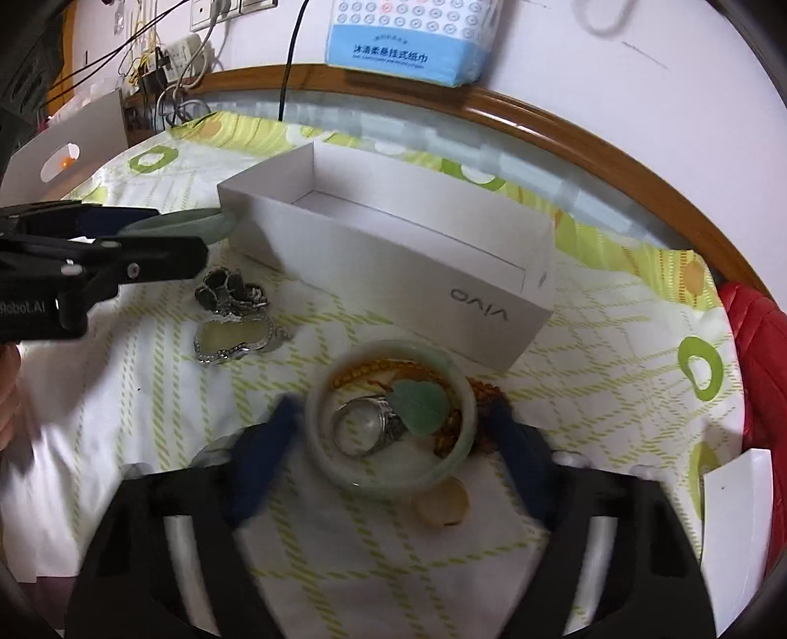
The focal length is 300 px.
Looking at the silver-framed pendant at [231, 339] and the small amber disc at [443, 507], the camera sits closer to the small amber disc.
